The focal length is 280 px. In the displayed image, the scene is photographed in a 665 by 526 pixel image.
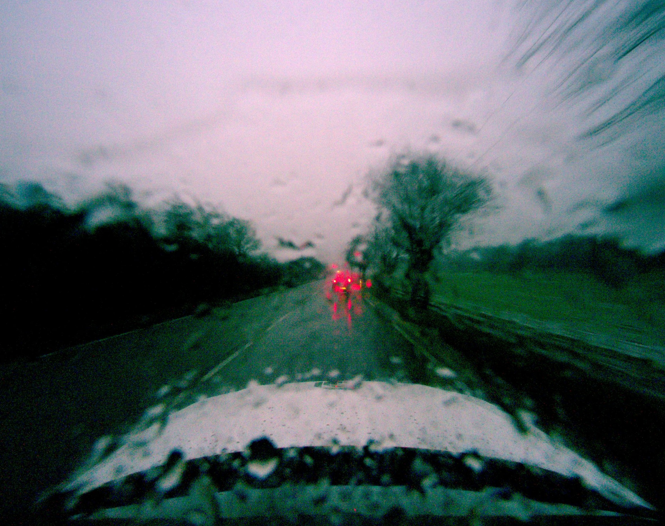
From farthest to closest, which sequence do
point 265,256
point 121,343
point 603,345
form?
point 265,256
point 603,345
point 121,343

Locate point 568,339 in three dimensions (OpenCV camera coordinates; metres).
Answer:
(11.79, 3.78, 13.89)

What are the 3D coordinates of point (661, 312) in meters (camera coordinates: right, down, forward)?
(26.15, 3.90, 22.15)

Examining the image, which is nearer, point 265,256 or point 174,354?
point 174,354

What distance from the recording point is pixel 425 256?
20200 millimetres

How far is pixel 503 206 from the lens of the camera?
58.3 feet

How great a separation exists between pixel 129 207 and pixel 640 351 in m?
27.8

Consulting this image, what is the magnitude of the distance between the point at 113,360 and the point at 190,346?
54.6 inches

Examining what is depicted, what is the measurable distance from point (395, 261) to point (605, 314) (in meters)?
18.9

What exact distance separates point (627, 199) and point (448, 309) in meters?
20.5

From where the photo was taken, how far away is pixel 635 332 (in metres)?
15.9

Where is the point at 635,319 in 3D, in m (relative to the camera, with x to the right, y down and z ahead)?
(21.45, 3.92, 19.77)

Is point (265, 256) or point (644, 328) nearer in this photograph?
point (644, 328)

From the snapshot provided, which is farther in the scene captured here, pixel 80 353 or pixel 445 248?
pixel 445 248

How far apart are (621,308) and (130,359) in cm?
3619

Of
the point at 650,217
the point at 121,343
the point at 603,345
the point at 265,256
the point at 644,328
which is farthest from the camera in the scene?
the point at 265,256

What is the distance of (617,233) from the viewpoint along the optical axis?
15.0 feet

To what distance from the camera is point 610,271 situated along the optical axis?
15.7ft

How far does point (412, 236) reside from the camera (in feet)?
65.5

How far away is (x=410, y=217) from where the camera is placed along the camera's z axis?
66.1 feet

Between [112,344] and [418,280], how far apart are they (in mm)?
20173

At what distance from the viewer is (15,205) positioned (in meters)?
10.1

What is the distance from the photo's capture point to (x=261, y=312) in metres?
11.9
